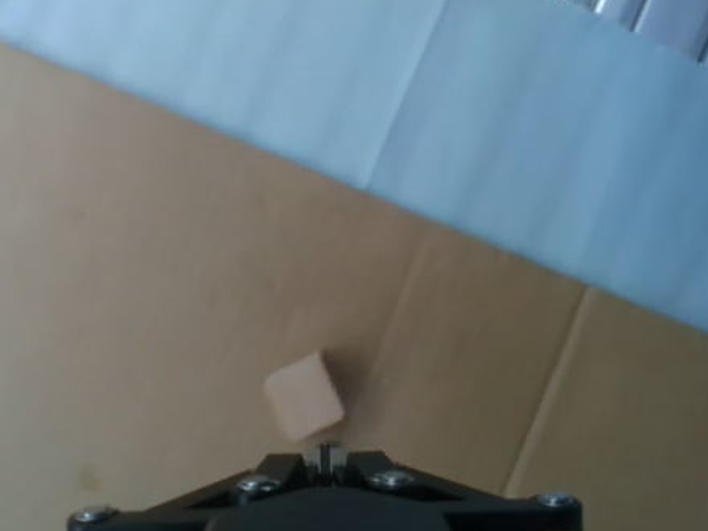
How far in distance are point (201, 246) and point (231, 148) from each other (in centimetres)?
5.1

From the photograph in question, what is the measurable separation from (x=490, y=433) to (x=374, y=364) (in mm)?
67

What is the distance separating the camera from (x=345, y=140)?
364 mm

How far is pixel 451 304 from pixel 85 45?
0.22m

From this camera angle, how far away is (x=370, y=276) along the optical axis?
14.20 inches

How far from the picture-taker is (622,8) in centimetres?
36.7

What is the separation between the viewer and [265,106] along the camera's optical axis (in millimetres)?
362

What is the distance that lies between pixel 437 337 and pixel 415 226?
56 mm

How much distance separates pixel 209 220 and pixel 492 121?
150mm

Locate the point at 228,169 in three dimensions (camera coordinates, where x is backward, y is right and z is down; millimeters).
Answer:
(-358, -62, -48)

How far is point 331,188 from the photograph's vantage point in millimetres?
360

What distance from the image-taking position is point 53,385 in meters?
0.36

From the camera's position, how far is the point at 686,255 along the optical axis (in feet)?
1.21

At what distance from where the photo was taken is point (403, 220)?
14.21 inches

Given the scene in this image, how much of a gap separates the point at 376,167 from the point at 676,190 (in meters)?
0.15

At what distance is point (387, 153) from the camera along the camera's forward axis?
1.195 feet

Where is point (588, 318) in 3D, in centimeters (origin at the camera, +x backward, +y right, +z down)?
(-36.4, 11.6, 2.6)

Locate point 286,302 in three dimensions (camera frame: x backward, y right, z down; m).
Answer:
(-0.359, -0.034, 0.018)
